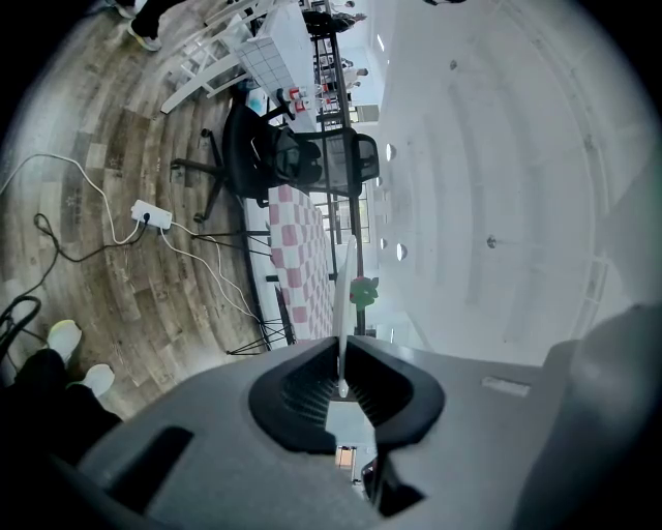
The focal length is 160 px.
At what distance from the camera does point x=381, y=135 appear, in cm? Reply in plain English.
The estimated depth of point x=381, y=135 from the camera is 488.9 cm.
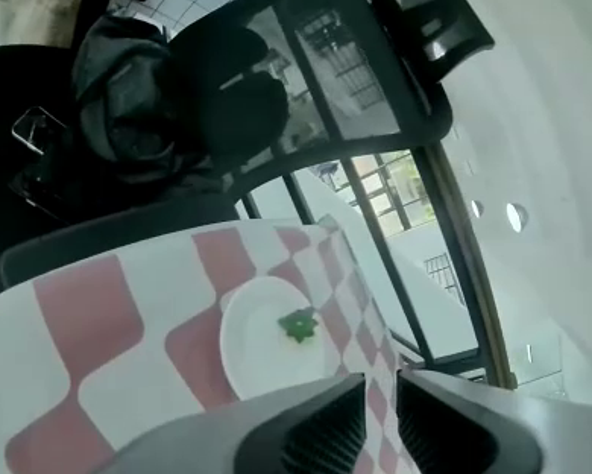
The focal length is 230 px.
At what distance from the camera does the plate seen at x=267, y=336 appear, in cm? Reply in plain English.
The estimated depth of the plate seen at x=267, y=336 from the camera is 26.5 cm.
